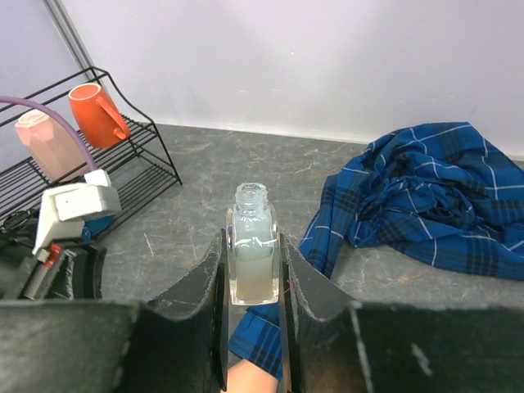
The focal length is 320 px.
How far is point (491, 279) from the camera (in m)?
0.473
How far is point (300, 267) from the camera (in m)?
0.099
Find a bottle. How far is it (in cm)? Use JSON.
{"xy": [254, 245], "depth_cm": 11.8}
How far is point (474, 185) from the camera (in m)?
0.512
